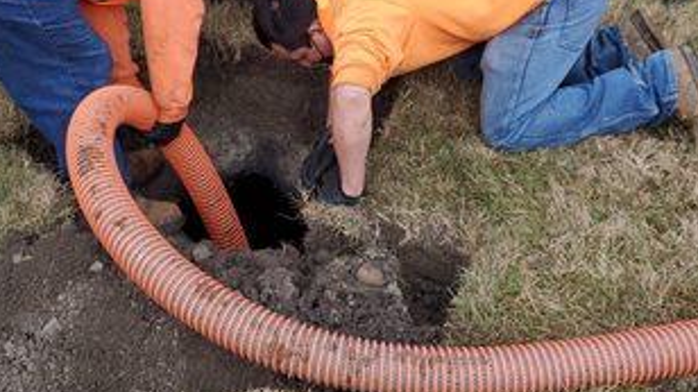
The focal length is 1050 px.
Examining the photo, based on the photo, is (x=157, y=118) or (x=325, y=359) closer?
(x=325, y=359)

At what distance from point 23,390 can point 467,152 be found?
1.67 meters

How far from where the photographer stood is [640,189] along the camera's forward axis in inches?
138

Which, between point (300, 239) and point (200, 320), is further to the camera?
point (300, 239)

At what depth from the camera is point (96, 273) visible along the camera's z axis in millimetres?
3192

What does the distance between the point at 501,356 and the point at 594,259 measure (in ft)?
2.02

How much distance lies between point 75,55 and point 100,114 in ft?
1.81

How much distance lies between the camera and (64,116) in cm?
362

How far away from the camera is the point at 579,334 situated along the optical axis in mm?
3003

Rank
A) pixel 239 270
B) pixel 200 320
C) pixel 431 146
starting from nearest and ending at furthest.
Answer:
1. pixel 200 320
2. pixel 239 270
3. pixel 431 146

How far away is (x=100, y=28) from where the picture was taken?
3.72m

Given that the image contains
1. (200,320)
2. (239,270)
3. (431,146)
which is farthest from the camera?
(431,146)

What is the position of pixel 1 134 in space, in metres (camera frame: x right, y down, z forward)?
(-1.29, -0.23, 3.93)

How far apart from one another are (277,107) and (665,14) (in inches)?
66.1

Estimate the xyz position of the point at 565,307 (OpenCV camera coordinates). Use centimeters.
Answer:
(63, 32, 308)

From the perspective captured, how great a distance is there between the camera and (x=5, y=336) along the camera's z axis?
119 inches

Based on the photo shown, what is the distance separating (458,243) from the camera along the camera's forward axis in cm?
339

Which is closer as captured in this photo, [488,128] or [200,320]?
[200,320]

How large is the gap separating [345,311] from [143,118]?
879mm

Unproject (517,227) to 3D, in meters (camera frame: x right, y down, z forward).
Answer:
(0.54, 0.10, 3.36)

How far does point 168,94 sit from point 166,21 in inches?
10.0

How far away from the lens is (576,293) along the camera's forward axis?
10.2 ft

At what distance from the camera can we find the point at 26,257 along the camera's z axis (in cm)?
330
